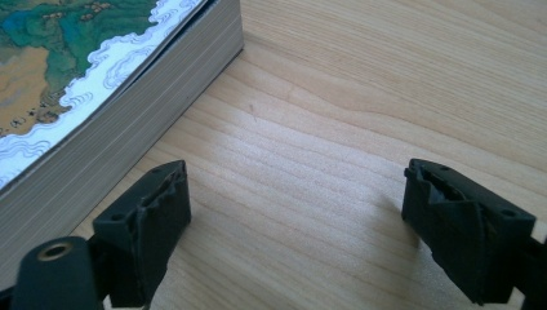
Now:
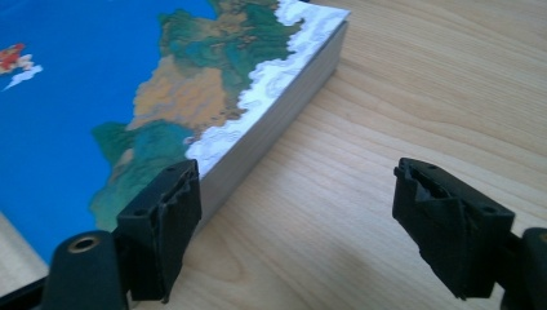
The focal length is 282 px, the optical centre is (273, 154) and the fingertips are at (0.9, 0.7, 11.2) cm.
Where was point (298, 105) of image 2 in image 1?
[177, 97]
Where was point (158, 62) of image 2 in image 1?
out of view
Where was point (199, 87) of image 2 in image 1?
[10, 75]
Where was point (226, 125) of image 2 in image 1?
[31, 133]
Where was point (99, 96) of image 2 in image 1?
out of view
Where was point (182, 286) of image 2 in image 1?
out of view
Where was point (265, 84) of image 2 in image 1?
[106, 69]
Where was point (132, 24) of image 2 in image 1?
out of view
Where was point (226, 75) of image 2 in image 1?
[54, 58]
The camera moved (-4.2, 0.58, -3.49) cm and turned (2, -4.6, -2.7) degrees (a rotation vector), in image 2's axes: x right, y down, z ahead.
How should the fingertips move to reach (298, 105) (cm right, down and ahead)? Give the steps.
Match in image 1: (177, 97)
Lens distortion: small
With the camera's turn undone = (177, 97) rotated by (-2, 4.6, 2.7) degrees = (205, 105)
Shift in x = 205 - 298 = -93 px
Pixels from centre = 205 - 273 = -68 px
Depth = (focal length × move right - pixels from centre × move ahead) / shift = (282 × (-4.2) - (-68) × (-3.49)) / (-93) = (-1184.4 - 237.32) / (-93) = -1421.72 / (-93) = 15.3 cm
Right of the camera = (x - centre x) × depth / focal length = (298 - 273) × 15.3 / 282 = 1.4 cm
Down from the camera = (y - centre y) × depth / focal length = (105 - 154) × 15.3 / 282 = -2.7 cm
From the fingertips = (right, down, depth) - fingertips = (1.4, -2.7, 15.3) - (0.9, 0.7, 11.2) = (0.5, -3.4, 4.1) cm
Would closing now pinch that exact spot? no
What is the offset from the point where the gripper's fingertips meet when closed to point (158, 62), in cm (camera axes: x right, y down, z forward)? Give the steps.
Match in image 1: out of view, so can't triangulate
Depth ≈ 14.2 cm
Right of the camera = (x - centre x) × depth / focal length = (158 - 273) × 14.2 / 282 = -5.8 cm
Down from the camera = (y - centre y) × depth / focal length = (62 - 154) × 14.2 / 282 = -4.6 cm
From the fingertips = (right, down, depth) - fingertips = (-5.8, -4.6, 14.2) - (0.9, 0.7, 11.2) = (-6.7, -5.3, 3.0) cm
Would closing now pinch that exact spot? no
